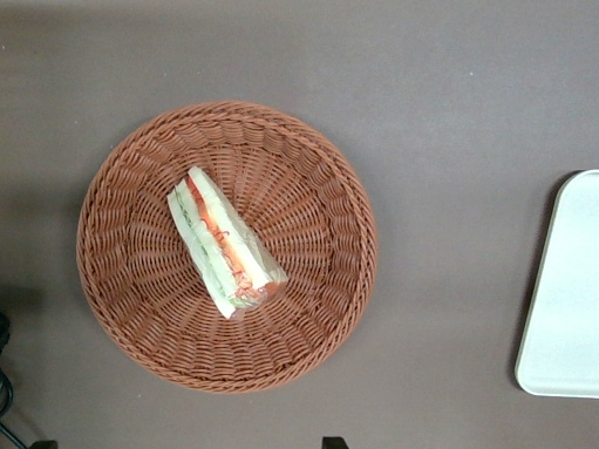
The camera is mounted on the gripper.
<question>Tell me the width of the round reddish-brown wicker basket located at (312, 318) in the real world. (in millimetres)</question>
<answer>290 millimetres wide.</answer>
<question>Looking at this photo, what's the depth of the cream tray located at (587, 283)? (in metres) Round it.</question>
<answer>0.51 metres from the camera.</answer>
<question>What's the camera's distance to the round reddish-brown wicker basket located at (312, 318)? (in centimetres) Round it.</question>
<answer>49 centimetres, roughly.</answer>
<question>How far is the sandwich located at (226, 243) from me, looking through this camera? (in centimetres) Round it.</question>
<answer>It's about 39 centimetres away.</answer>
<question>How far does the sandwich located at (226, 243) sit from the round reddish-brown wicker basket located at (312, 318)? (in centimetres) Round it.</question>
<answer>Around 15 centimetres, point to point.</answer>
